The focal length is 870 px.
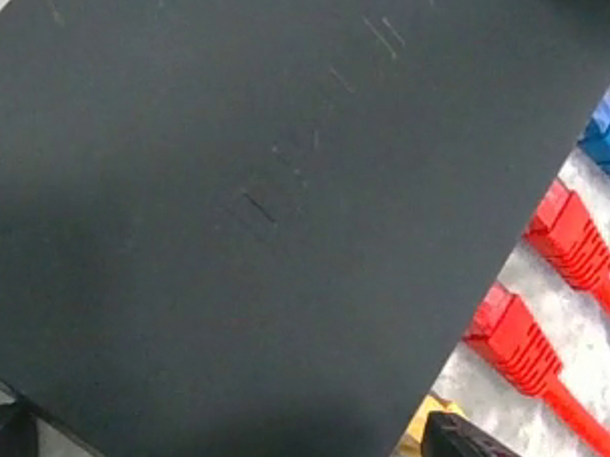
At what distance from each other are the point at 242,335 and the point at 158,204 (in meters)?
0.025

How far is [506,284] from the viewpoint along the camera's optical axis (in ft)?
0.687

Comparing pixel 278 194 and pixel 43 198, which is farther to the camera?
pixel 278 194

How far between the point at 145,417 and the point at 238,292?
0.084 ft

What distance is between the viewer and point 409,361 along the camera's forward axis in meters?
0.158

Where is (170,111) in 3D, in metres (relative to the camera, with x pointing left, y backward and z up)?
(0.022, -0.140, 0.018)

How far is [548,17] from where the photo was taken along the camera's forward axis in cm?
18.3

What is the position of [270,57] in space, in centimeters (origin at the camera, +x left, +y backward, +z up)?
(0.6, -15.1, 2.8)

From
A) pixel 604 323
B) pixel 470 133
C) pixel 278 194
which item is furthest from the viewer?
pixel 604 323

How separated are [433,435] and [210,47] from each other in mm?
74

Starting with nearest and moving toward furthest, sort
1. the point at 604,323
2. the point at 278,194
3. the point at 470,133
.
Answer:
the point at 278,194 < the point at 470,133 < the point at 604,323

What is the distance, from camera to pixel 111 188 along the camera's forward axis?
134 millimetres

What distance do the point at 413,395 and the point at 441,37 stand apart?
6.7 cm

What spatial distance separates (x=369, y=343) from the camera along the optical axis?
154 mm

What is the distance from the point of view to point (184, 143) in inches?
5.56

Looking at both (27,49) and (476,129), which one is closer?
(27,49)

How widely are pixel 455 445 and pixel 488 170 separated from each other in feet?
0.206

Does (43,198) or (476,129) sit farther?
(476,129)

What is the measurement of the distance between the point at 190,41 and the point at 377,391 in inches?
2.67

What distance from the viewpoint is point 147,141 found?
0.453ft

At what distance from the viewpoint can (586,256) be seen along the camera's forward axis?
20.9 centimetres

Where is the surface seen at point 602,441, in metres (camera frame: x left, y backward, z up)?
(-0.073, -0.212, -0.053)

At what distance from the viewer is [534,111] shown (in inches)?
6.99
